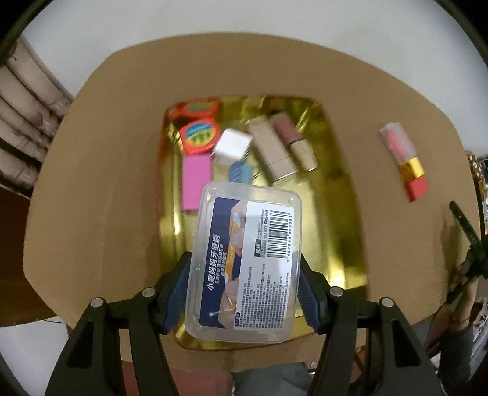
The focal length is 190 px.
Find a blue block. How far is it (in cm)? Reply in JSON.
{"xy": [242, 172], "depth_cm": 17.8}
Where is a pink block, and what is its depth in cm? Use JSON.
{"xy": [197, 183], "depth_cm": 18.6}
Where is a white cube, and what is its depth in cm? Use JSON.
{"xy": [233, 145], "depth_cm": 18.3}
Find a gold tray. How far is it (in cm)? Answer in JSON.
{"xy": [335, 213], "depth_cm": 19.2}
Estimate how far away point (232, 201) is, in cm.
10.7
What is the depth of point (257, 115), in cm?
20.8
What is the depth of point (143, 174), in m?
0.209
